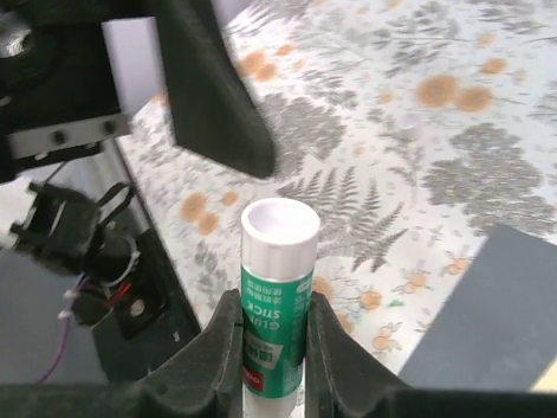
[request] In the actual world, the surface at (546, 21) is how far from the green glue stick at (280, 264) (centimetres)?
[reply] My estimate is 45.1 centimetres.
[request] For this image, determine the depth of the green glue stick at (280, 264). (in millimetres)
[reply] 110 millimetres.
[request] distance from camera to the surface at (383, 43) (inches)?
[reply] That's 21.0 inches.
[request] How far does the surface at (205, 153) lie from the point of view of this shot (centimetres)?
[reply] The surface at (205, 153) sits about 17.3 centimetres away.
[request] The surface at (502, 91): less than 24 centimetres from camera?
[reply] no
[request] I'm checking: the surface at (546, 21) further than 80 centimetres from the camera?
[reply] no
